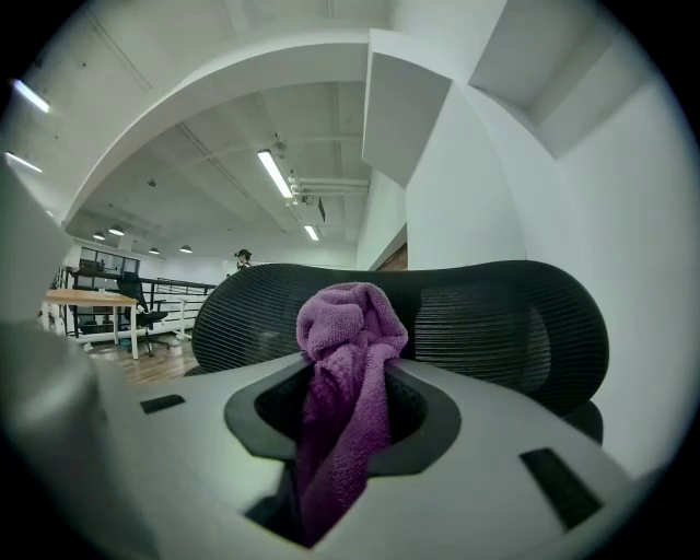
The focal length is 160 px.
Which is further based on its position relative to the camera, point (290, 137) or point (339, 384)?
point (290, 137)

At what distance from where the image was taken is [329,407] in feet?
0.274

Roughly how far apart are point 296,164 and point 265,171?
65.8 cm

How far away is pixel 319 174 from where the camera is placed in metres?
2.631

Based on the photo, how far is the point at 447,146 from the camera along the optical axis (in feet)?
0.824

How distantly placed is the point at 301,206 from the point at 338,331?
3515 mm

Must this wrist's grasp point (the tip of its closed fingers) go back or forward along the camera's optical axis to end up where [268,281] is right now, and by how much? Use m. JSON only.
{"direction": "forward", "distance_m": 0.054}

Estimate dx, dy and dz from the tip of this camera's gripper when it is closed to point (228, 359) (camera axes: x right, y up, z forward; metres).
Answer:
(-0.105, -0.024, 0.020)

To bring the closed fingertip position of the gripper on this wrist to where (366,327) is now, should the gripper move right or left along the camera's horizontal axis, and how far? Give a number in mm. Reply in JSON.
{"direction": "right", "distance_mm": 20}

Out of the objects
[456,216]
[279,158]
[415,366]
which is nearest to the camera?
[415,366]

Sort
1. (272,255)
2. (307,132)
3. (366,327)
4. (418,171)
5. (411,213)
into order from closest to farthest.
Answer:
(366,327)
(418,171)
(411,213)
(307,132)
(272,255)

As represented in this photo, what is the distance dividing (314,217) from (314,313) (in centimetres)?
384.1

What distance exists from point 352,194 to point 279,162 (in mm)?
1351

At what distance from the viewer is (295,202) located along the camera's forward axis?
2.971 meters

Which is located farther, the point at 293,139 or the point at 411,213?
the point at 293,139

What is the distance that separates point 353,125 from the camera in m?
1.606

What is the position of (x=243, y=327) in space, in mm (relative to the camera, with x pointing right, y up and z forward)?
(-97, -47, 136)

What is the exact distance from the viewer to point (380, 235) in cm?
136.8

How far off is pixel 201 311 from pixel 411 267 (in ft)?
1.680

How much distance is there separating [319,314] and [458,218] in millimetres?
293

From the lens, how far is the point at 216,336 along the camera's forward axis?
12.8cm

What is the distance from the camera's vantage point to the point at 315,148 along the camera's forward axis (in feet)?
6.722

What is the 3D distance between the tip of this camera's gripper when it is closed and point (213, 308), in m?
0.126

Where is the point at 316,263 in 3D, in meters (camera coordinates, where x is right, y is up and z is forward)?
(-0.869, 0.412, 4.667)

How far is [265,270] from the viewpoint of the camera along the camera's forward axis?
166 mm

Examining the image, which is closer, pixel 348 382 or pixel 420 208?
pixel 348 382

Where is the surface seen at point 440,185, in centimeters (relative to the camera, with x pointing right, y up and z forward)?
(20.4, 20.2, 30.8)
